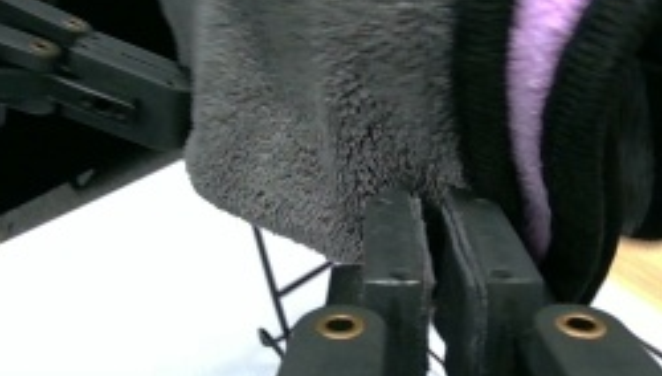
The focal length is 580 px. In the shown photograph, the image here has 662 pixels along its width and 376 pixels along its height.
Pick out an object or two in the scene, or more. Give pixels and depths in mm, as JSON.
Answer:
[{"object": "sock", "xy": [321, 78], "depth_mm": 137}, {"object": "cuff", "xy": [573, 9], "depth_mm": 107}]

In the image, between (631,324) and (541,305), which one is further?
(631,324)

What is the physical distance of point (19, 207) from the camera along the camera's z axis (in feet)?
5.084

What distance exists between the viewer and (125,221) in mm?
495

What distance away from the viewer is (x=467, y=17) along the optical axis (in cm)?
11.4

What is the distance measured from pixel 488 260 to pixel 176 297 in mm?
370

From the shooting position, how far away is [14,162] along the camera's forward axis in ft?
4.597

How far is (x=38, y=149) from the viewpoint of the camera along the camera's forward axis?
1.425m

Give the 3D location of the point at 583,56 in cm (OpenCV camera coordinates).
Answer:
(4.8, -2.5, 10.6)

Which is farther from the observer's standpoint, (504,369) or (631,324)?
(631,324)

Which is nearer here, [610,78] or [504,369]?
[504,369]

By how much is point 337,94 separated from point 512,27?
0.043m

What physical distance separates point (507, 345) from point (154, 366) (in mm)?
341

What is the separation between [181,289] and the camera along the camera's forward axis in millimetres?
424

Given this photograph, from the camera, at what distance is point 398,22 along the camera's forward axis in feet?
0.403

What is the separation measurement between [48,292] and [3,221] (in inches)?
48.86

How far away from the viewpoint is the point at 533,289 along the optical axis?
0.245 feet

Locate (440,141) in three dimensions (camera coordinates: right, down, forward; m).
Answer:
(0.024, -0.010, 0.125)
